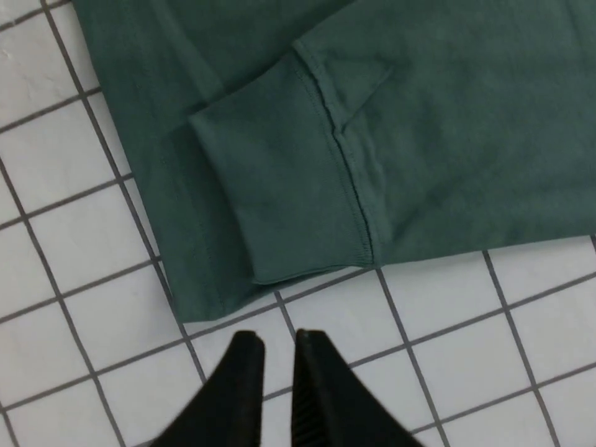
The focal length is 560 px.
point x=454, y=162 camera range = 26.6 centimetres
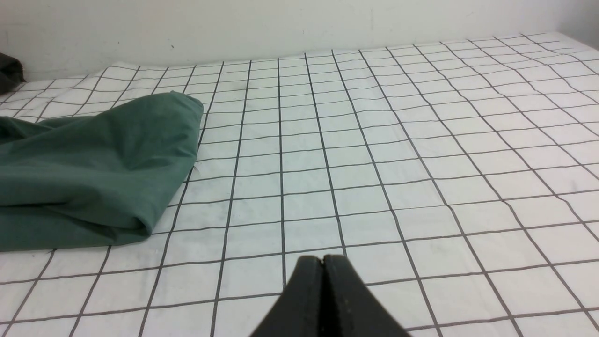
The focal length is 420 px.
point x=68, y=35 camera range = 73.2 centimetres
